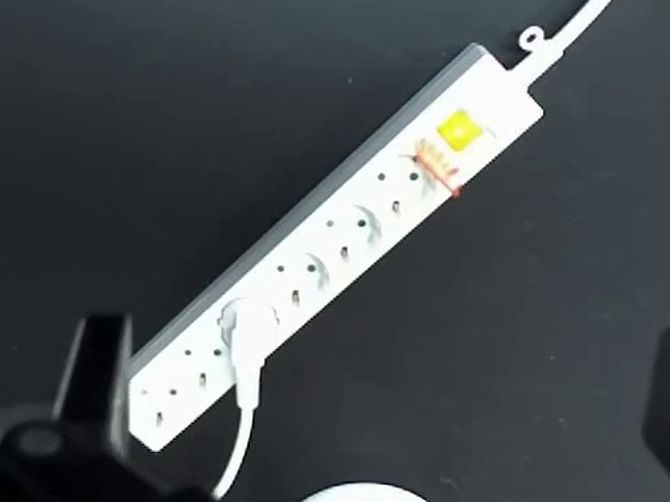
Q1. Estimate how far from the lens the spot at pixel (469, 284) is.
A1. That's 64 cm.

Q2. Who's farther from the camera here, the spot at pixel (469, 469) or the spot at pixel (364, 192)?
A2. Farther: the spot at pixel (469, 469)

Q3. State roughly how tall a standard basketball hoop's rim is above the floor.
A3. A standard basketball rim is about 3.05 metres (10 feet) above the floor.

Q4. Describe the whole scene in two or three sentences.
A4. A white power strip with a lit yellow switch lies diagonally on a dark surface, with a white plug in one of its sockets. A small orange-red object with comb-like teeth rests on the strip near the switch. Dark, blurry gripper parts show at the left and right edges, and part of a white rounded object is visible at the bottom.

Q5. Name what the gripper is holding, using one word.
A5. Nothing

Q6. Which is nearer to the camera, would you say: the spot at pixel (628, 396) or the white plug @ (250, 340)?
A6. It's the white plug @ (250, 340).

